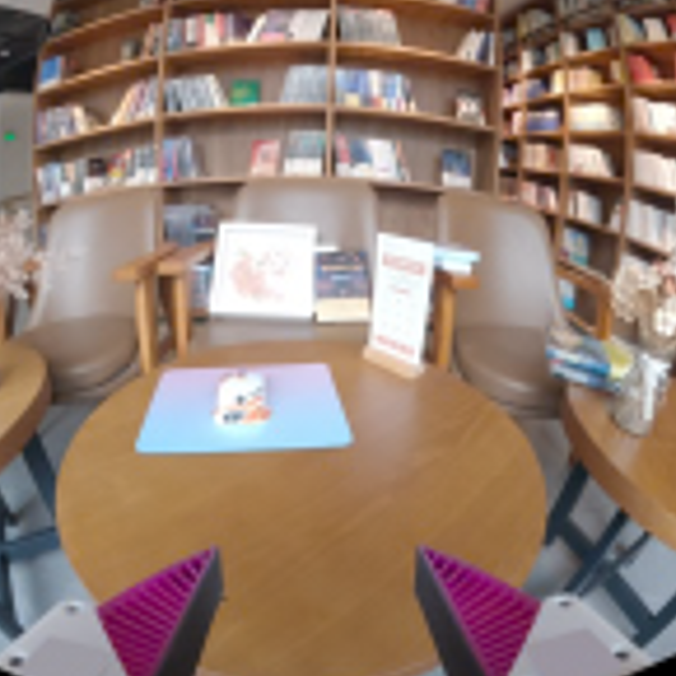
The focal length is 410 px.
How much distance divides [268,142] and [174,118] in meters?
0.541

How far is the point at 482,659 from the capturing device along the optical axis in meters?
0.067

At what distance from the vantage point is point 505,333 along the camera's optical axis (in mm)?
1158

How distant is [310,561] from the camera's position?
1.039 feet

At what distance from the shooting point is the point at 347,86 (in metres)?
1.749

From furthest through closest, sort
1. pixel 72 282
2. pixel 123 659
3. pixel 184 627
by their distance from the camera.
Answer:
1. pixel 72 282
2. pixel 184 627
3. pixel 123 659

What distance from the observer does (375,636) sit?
25.1 centimetres

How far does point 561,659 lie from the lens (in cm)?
5.9

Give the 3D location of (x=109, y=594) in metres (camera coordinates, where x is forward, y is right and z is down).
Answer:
(0.251, -0.193, 0.208)

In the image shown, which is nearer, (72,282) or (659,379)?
(659,379)

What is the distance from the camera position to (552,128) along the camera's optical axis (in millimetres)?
2738

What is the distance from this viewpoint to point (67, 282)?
1.130m

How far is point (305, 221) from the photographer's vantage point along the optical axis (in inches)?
47.82

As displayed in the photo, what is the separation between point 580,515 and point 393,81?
1998 millimetres

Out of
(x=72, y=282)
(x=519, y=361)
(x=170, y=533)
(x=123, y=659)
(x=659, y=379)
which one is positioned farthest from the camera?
(x=72, y=282)

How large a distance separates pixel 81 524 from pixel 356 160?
1.962 m

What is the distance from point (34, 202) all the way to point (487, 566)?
2718 mm

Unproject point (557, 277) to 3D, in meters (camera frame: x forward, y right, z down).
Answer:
(1.265, 0.757, -0.235)

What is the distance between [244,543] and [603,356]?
0.726 metres

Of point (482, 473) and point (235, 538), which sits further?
point (482, 473)

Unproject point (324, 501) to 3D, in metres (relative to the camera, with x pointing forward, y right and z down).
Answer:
(0.387, -0.013, 0.163)

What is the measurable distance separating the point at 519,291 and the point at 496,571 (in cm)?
110.3

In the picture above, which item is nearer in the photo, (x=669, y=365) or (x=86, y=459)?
(x=86, y=459)
